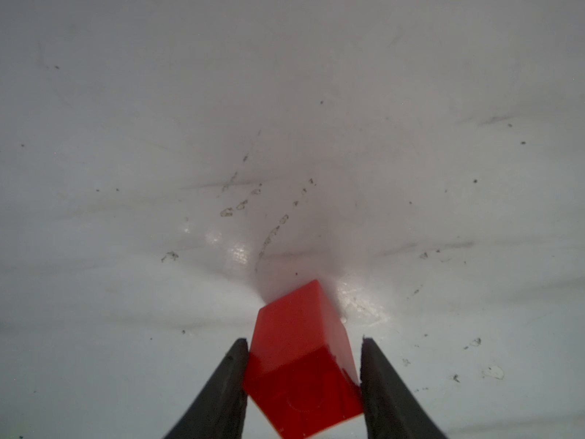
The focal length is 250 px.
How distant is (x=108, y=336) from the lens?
0.434 feet

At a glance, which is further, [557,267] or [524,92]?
[557,267]

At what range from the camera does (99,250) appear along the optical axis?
118mm

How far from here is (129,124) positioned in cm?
10.1

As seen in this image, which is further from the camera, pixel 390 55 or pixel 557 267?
pixel 557 267

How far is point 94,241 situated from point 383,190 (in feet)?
0.430

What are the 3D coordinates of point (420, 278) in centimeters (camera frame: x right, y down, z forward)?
(6.2, 2.7, 11.6)

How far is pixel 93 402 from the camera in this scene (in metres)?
0.146

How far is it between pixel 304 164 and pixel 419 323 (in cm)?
9.6

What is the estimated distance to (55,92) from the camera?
0.099m

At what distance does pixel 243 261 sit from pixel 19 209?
98mm

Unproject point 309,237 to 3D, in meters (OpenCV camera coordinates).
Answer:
(0.008, 0.008, 0.112)

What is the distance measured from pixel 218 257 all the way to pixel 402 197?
0.087m

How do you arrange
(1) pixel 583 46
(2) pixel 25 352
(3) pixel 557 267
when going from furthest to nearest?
(2) pixel 25 352 > (3) pixel 557 267 > (1) pixel 583 46

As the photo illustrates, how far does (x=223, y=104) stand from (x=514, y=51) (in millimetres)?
112

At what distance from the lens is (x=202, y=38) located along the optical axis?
0.300ft

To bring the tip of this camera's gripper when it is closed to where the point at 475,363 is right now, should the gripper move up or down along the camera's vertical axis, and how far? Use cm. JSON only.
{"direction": "down", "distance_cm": 2.5}

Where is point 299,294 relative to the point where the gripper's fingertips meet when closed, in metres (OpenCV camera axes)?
(-0.002, -0.016, 0.020)

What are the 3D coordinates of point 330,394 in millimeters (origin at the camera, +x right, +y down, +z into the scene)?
(13, 55, 83)

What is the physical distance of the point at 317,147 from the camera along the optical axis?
0.330 feet

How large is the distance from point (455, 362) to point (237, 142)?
15.3 cm

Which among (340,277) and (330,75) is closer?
(330,75)

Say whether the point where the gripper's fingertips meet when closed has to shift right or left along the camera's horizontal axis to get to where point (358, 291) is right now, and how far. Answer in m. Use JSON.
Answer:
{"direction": "right", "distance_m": 0.027}

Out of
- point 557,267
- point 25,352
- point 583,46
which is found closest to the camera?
point 583,46

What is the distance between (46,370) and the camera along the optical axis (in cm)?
14.0

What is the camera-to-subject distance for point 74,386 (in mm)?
143

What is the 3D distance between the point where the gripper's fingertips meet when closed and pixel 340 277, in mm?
36
